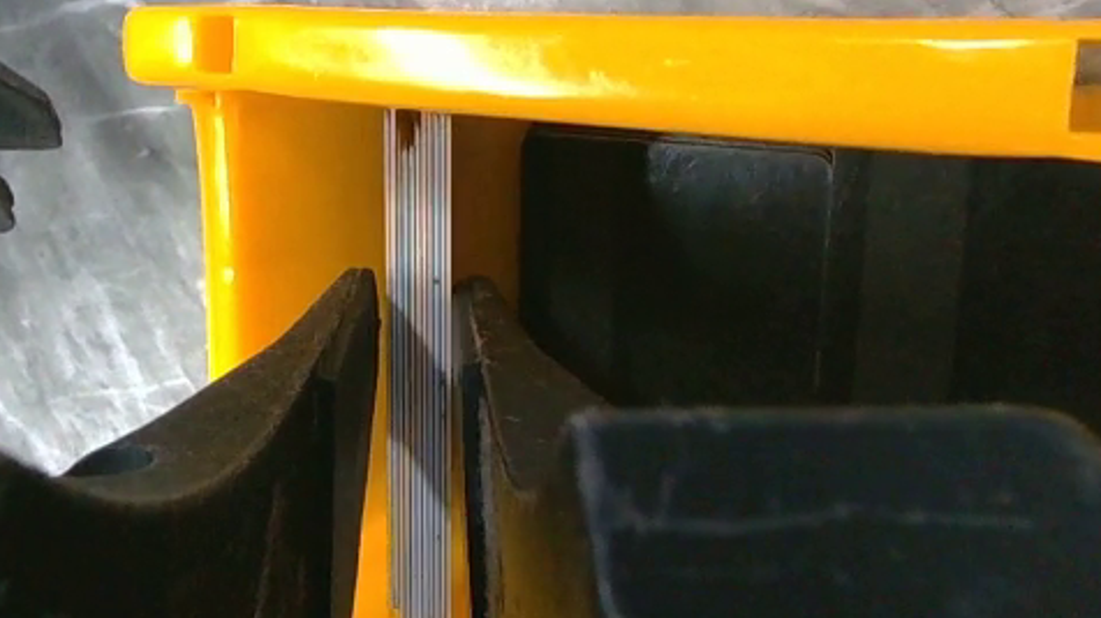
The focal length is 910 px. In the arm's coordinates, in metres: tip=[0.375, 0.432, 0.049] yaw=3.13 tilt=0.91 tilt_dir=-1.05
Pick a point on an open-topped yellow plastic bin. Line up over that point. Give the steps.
Open-topped yellow plastic bin: pixel (618, 54)
Going straight down, the gripper lands at: (431, 278)
Gap right in the picture ~ 0.047 m
Gap up in the picture ~ 0.038 m
Picture right, in the arm's axes = (cos(yaw), sin(yaw)) = (cos(3.13), sin(3.13)) = (-1.000, 0.012)
Picture up, in the arm's axes = (-sin(yaw), cos(yaw)) = (-0.012, -1.000)
Move = gap right * picture right + gap up * picture up = 0.047 * (-1.000, 0.012) + 0.038 * (-0.012, -1.000) = (-0.047, -0.037) m
Goal = tip + move = (0.375, 0.432) + (-0.047, -0.037) = (0.328, 0.395) m
Distance to move = sqrt((-0.047)**2 + (-0.037)**2) = 0.060 m
Already lined up (within 0.02 m)? 0.060 >= 0.02, so no
